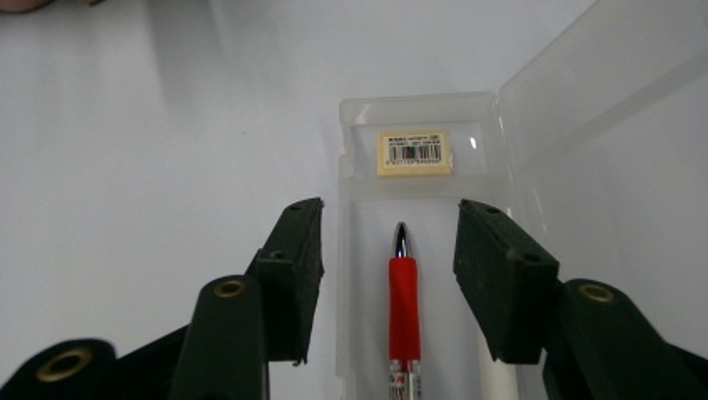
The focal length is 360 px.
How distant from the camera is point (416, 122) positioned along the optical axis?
183 mm

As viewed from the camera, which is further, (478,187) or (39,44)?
(39,44)

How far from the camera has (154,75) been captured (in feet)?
0.695

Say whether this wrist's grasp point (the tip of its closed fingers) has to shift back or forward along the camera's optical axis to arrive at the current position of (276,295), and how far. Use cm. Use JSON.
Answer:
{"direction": "back", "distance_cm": 3.8}

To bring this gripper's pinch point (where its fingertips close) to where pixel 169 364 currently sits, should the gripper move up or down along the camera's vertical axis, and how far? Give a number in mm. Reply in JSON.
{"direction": "down", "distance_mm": 23}

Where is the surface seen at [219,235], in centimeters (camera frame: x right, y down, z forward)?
(-6.2, 1.7, 16.9)

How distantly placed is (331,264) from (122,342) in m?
0.094

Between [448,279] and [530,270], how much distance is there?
94 mm

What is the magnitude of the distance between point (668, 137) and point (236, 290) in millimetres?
116

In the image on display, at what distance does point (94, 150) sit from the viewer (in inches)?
7.62

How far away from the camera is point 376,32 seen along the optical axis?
0.213 m

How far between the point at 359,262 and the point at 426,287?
3.0 cm

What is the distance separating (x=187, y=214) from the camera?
17.4 centimetres

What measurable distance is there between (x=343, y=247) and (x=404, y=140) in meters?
0.055

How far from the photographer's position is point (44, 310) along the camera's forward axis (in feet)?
0.529

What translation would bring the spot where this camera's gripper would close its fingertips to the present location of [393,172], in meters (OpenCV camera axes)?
(0.008, -0.018, 0.046)

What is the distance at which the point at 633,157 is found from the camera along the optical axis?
107 millimetres

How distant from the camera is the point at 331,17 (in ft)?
0.724

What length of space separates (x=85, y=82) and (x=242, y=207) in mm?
135

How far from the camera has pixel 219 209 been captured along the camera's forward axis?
0.572 ft

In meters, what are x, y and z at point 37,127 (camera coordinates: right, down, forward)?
(-0.178, -0.041, 0.203)

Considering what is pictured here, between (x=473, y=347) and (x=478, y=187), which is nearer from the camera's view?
(x=473, y=347)

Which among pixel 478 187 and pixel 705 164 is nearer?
pixel 705 164

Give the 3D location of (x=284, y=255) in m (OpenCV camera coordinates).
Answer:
(-0.014, 0.012, 0.075)

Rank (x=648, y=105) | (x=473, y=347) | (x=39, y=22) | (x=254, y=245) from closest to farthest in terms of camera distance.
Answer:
(x=648, y=105)
(x=473, y=347)
(x=254, y=245)
(x=39, y=22)

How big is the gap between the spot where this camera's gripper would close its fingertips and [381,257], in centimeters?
5.0

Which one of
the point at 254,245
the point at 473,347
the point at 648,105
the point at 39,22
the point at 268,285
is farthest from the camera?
the point at 39,22
